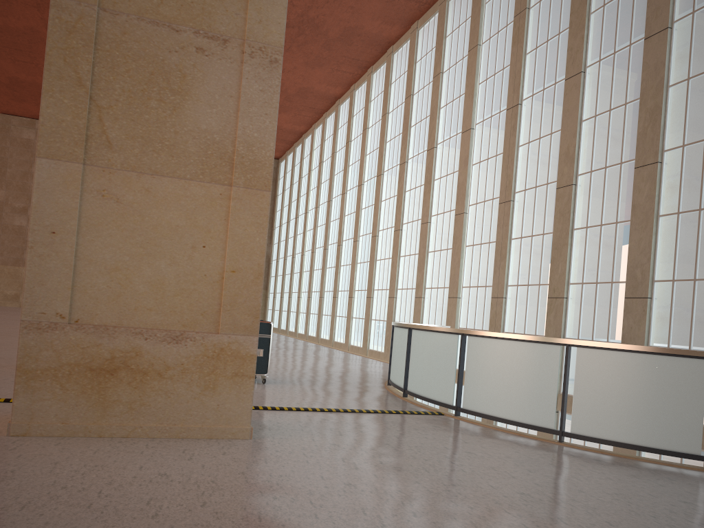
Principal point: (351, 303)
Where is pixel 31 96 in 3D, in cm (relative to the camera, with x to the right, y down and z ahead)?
(-2595, -1681, 4933)

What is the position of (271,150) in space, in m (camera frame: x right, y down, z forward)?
(-1.14, -2.18, 8.67)

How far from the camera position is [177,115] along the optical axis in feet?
27.1

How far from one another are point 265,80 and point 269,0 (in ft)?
3.77

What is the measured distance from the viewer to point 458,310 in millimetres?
24980

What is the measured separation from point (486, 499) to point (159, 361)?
4.56m

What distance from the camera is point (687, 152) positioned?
49.1ft

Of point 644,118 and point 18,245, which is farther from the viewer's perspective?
point 18,245

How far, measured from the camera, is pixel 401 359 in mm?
15075

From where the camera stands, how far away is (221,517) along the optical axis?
535cm

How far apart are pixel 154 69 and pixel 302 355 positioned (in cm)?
1805

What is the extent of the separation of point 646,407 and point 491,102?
17.4 metres

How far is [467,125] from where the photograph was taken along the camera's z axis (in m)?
25.4

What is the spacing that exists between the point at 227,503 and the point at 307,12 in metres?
31.0

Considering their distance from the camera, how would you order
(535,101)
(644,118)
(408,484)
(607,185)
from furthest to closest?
(535,101), (607,185), (644,118), (408,484)

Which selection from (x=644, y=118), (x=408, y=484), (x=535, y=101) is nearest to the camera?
(x=408, y=484)

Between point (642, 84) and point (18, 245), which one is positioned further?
point (18, 245)

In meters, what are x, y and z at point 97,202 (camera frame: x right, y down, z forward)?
(-3.33, -1.33, 7.95)

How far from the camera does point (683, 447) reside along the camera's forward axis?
9231 millimetres

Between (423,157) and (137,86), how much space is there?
2281cm

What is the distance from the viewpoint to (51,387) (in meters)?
7.77

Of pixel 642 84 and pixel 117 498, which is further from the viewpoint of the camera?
pixel 642 84

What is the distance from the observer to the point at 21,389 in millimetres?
7658
